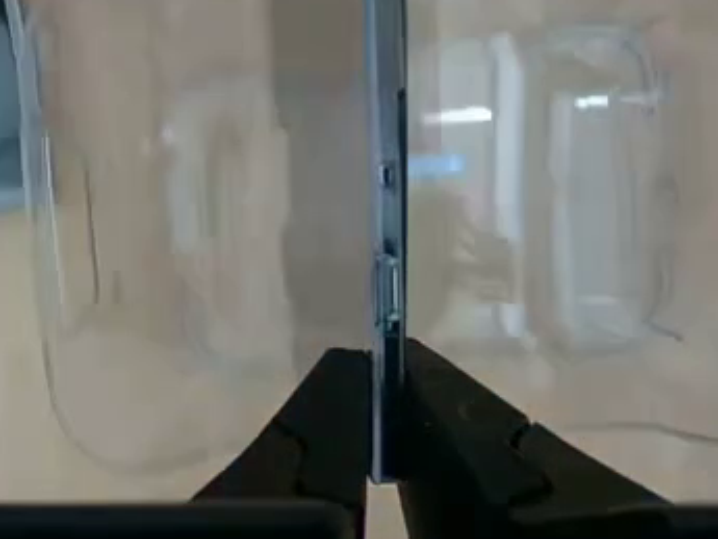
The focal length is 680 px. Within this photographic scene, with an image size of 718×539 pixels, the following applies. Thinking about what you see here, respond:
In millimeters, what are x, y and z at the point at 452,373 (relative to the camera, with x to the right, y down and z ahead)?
(12, 14, 93)

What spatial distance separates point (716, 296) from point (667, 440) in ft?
0.222

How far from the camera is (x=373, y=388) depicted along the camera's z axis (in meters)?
0.091

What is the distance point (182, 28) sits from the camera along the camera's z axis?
0.327 metres

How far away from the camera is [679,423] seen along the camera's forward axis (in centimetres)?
31.3

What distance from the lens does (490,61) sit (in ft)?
1.033

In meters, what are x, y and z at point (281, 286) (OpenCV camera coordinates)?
(-0.037, 0.008, 0.326)

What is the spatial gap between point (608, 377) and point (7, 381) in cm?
29.5

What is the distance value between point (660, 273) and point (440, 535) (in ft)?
0.874

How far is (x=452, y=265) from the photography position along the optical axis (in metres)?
0.319

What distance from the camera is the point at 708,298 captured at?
0.310 m

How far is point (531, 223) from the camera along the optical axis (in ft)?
1.035

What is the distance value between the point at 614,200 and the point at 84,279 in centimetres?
25.7

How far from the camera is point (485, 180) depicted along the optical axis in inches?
12.46

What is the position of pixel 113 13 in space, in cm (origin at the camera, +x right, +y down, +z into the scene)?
(-12.3, -12.8, 32.9)

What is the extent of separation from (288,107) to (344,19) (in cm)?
4.9

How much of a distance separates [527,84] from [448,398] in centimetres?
25.9

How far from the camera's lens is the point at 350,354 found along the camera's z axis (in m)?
0.099
